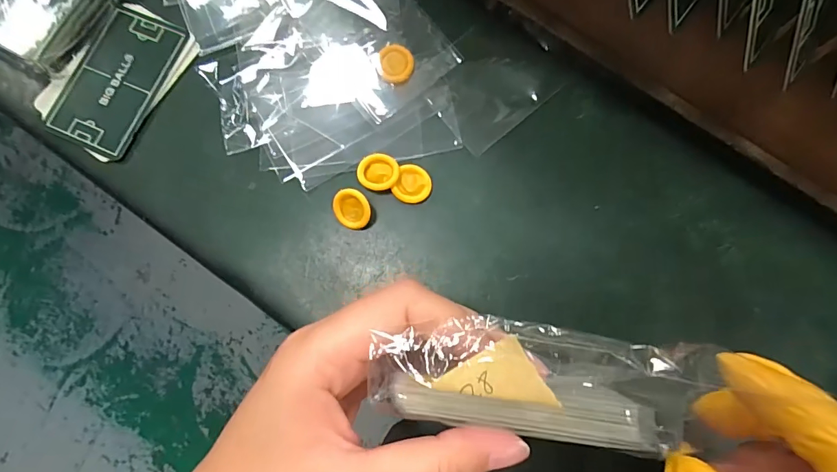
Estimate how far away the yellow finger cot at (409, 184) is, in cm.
21.7
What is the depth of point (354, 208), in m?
0.21
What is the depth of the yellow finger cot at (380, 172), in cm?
21.8
